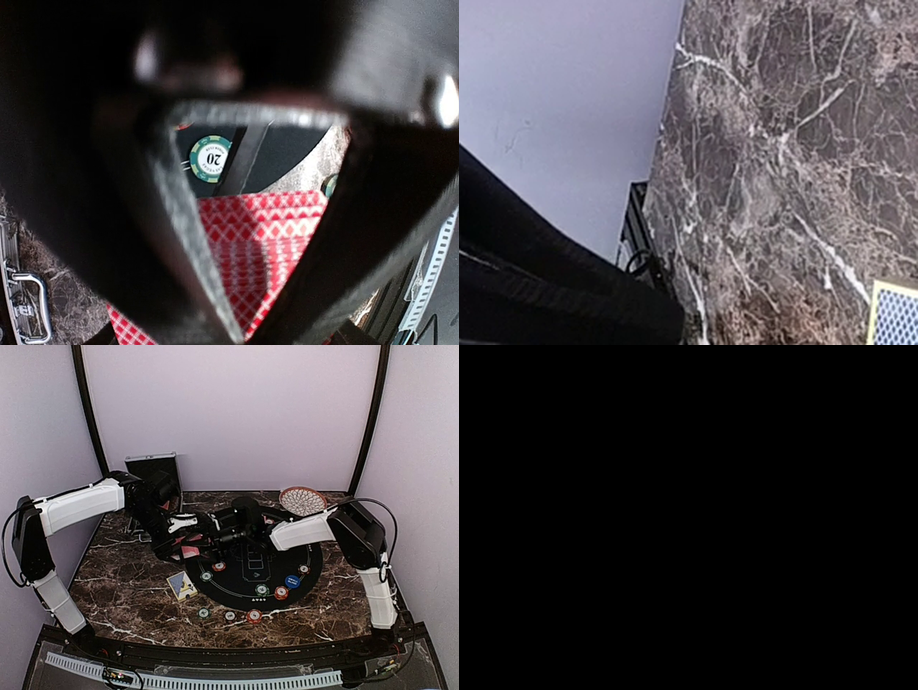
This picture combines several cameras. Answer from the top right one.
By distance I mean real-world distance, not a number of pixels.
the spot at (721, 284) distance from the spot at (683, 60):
21 centimetres
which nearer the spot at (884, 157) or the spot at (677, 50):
The spot at (884, 157)
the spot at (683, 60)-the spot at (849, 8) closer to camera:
The spot at (849, 8)
